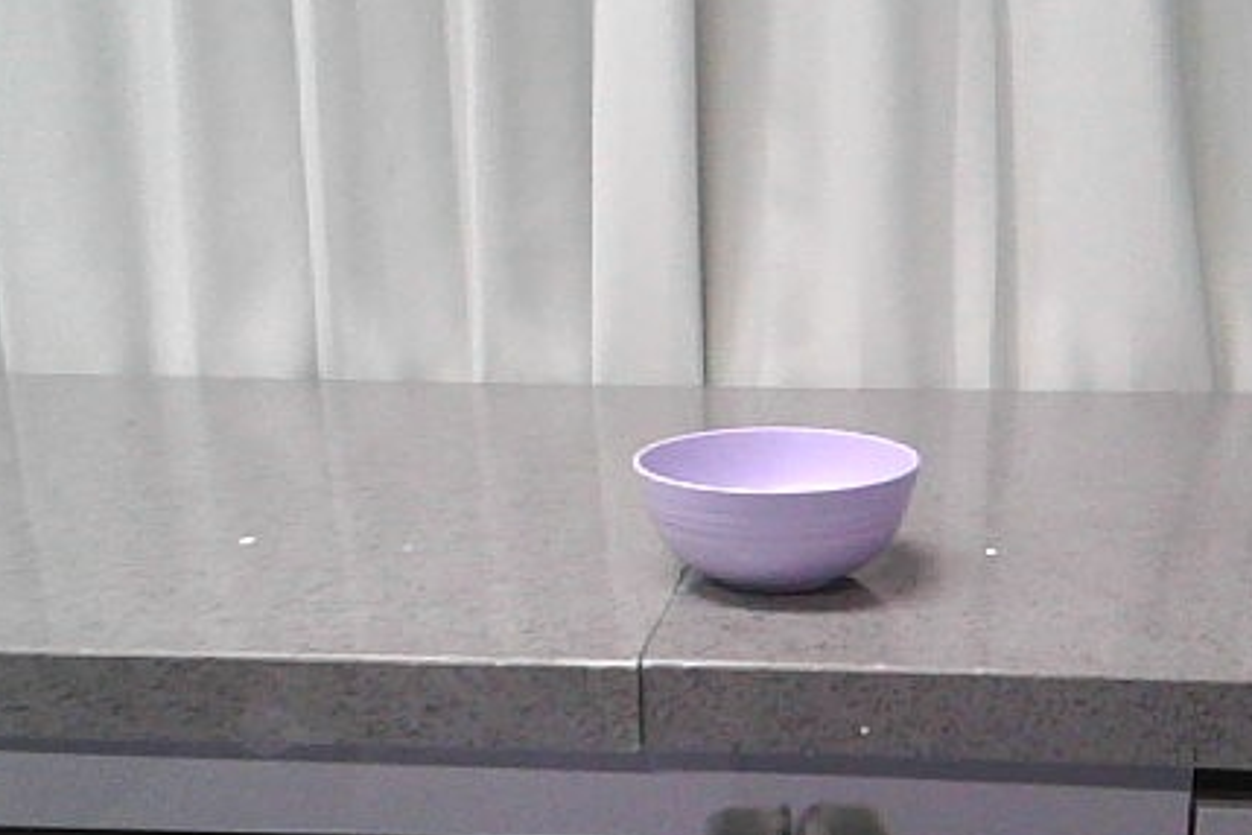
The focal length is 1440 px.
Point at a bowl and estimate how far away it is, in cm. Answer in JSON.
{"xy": [763, 509], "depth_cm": 61.7}
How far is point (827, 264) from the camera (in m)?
1.180
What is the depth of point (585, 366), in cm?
121.6
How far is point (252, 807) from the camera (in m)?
0.625
